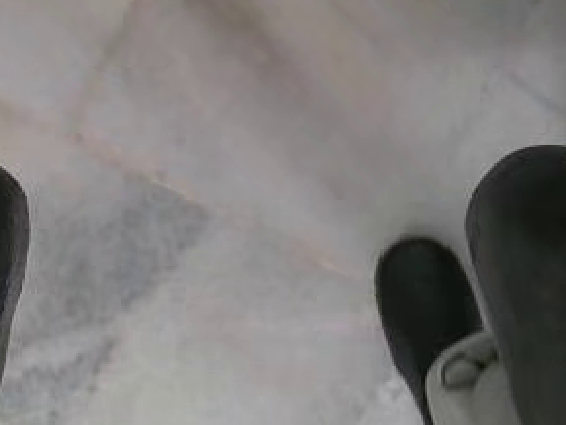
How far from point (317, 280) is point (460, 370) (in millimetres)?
222

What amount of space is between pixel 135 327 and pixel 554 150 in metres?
0.56

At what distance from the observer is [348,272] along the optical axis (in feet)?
2.03

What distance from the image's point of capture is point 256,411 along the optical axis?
0.63 metres

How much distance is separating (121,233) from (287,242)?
12.6cm

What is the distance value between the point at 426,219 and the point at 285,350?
0.461 feet

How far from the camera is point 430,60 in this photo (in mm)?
605

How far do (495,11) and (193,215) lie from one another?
262mm

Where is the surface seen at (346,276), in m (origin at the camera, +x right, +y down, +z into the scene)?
(0.044, 0.046, 0.619)

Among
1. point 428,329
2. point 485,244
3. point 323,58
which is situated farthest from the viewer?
point 323,58

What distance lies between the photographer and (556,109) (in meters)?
0.60

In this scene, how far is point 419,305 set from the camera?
57.0cm

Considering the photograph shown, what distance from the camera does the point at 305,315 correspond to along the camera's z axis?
623 millimetres

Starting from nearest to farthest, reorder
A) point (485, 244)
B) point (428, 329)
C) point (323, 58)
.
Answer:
point (485, 244)
point (428, 329)
point (323, 58)

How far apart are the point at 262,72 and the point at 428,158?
0.13 m

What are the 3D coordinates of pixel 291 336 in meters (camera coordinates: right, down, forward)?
(0.004, 0.091, 0.625)

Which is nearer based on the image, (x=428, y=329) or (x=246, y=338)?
(x=428, y=329)

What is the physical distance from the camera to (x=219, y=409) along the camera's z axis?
63.4 centimetres

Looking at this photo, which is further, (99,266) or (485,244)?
(99,266)

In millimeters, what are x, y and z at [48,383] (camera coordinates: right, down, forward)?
(-185, 134, 646)

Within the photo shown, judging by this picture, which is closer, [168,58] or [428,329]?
[428,329]

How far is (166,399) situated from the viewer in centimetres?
63.8

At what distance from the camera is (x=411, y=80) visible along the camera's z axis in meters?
0.61
